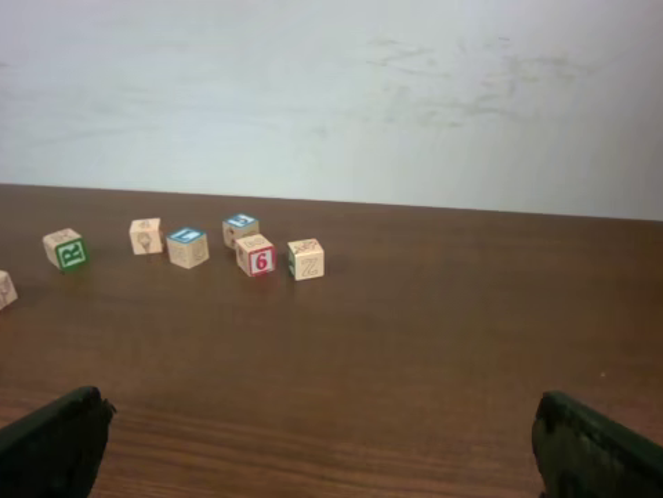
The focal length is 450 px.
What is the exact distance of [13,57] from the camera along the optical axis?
580 millimetres

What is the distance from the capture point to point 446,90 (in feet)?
1.810

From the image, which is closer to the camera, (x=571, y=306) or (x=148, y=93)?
(x=571, y=306)

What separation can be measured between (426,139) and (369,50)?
0.131 m

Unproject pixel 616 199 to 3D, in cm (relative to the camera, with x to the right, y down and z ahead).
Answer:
(37.6, -6.5, 59.9)

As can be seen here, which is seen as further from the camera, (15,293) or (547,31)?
(547,31)

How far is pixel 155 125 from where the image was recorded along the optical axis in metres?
0.607

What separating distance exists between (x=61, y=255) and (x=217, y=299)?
180 millimetres

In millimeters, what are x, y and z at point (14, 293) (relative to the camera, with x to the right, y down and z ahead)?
(-301, 43, 413)

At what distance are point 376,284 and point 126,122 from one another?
42.0 cm

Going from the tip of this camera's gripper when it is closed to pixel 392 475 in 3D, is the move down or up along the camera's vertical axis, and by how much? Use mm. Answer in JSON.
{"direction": "down", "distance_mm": 101}

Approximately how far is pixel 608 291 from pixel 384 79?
0.342 meters

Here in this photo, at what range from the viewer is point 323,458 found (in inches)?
10.89

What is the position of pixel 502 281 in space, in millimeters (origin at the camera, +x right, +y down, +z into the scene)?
(174, 33, 462)

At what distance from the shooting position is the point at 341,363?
1.150 feet

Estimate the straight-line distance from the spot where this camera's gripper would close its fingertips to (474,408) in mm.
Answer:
256

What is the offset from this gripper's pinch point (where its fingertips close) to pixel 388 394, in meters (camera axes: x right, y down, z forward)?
(0.044, 0.070, 0.229)

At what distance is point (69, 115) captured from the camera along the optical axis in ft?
2.007

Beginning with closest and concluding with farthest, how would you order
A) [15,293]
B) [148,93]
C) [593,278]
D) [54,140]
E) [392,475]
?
[392,475], [15,293], [593,278], [148,93], [54,140]

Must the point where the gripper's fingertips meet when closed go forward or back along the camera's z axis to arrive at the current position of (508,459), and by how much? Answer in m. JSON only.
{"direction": "forward", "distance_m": 0.185}

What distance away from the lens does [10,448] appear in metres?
0.066

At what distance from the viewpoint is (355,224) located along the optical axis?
22.56 inches

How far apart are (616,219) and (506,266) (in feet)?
0.758

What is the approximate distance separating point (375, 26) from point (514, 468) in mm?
470

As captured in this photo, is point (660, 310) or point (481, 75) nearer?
point (660, 310)

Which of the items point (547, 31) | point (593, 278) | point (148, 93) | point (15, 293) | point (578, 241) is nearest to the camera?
point (15, 293)

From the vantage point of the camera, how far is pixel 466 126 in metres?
0.570
